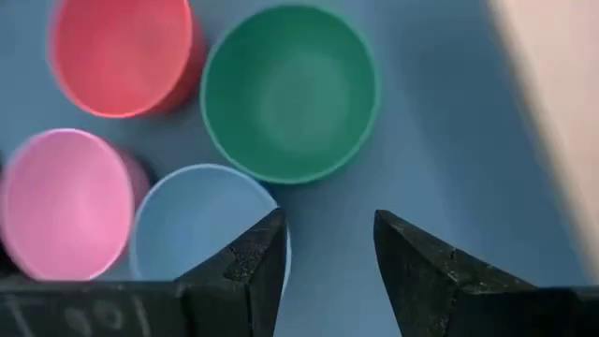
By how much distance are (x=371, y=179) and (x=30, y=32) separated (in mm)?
471

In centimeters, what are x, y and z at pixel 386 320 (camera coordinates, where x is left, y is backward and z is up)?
(-8.8, -32.3, -16.0)

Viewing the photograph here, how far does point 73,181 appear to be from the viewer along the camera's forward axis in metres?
0.332

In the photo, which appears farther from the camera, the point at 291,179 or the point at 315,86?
the point at 315,86

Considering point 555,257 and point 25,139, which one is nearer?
point 555,257

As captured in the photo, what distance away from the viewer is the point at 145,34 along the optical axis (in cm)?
34.7

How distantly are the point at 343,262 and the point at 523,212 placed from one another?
0.622 feet

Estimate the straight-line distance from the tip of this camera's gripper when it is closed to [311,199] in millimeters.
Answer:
225

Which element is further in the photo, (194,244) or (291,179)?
(194,244)

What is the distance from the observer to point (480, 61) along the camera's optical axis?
30.8 cm

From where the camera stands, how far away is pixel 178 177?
28.8 cm

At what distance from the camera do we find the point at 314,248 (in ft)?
1.093

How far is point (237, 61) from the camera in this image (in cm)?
29.5

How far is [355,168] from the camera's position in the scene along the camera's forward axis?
327 millimetres

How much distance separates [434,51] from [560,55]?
4.64 inches

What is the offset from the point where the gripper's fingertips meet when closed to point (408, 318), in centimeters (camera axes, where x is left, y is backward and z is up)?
(-1.7, 3.1, -2.0)

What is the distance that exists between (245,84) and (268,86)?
0.086 feet

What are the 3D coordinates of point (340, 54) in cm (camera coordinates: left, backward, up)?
(-3.5, -29.1, 11.1)

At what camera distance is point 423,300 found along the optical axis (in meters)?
0.069

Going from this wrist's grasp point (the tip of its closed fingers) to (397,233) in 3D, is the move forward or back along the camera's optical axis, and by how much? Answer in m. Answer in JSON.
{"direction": "back", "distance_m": 0.027}

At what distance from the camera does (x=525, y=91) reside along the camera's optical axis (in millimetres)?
302

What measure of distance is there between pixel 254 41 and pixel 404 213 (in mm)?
231

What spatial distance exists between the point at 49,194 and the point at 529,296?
416mm

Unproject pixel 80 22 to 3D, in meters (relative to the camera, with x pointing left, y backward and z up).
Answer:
(0.234, -0.313, 0.154)

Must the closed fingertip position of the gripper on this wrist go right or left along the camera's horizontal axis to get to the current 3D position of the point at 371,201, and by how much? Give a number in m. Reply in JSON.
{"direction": "right", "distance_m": 0.061}
